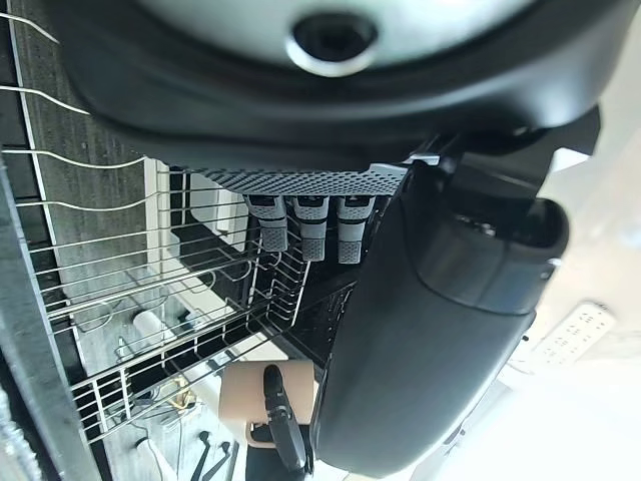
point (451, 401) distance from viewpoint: 8.3 cm
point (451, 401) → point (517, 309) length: 3.4 cm
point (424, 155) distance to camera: 6.3 cm
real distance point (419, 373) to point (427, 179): 5.1 cm
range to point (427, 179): 6.4 cm
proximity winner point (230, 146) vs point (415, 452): point (230, 146)
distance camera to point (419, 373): 8.2 cm
